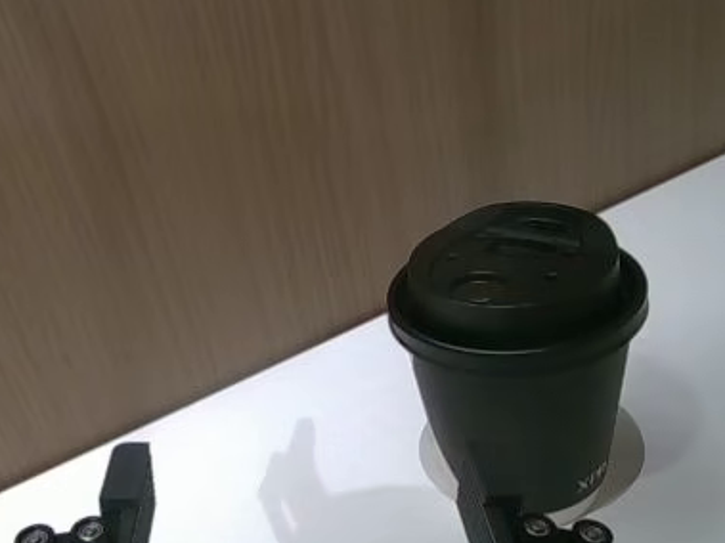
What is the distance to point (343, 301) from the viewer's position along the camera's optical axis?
449 millimetres

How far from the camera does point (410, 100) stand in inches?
16.86

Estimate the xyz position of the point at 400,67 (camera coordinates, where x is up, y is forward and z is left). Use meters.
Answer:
(0.109, 0.418, -0.020)

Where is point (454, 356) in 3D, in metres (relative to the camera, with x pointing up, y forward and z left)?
(-0.028, 0.253, -0.030)

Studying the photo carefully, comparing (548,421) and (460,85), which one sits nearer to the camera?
(548,421)

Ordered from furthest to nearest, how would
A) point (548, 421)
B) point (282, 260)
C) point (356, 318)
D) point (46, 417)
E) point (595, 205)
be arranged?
1. point (595, 205)
2. point (356, 318)
3. point (282, 260)
4. point (46, 417)
5. point (548, 421)

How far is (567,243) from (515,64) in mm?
214

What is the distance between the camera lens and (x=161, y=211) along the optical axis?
368mm

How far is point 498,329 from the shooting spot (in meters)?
0.253

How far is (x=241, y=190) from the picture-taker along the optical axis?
0.389 metres

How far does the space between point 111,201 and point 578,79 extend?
0.301 metres

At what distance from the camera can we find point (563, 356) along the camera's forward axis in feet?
0.812

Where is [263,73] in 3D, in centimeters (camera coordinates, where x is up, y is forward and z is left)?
(9.8, 37.6, 5.0)

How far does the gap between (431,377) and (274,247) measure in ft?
0.540

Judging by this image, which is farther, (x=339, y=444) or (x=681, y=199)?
(x=681, y=199)

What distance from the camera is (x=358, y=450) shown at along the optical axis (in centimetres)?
36.9

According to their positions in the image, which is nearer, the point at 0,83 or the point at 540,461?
the point at 540,461

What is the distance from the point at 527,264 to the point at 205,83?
18.2 cm

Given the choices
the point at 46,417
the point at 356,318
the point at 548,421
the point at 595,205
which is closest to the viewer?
the point at 548,421

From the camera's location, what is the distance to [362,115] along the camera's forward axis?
415 millimetres

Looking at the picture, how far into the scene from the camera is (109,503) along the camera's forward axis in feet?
0.475

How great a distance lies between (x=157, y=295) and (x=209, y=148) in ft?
0.261

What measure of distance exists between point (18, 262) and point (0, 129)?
62 mm
